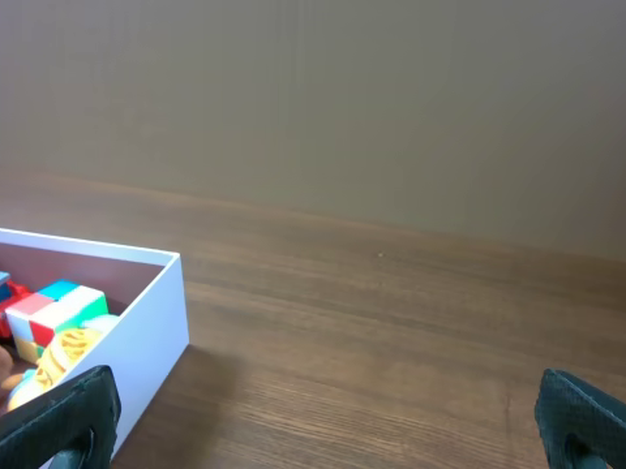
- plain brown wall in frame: yep
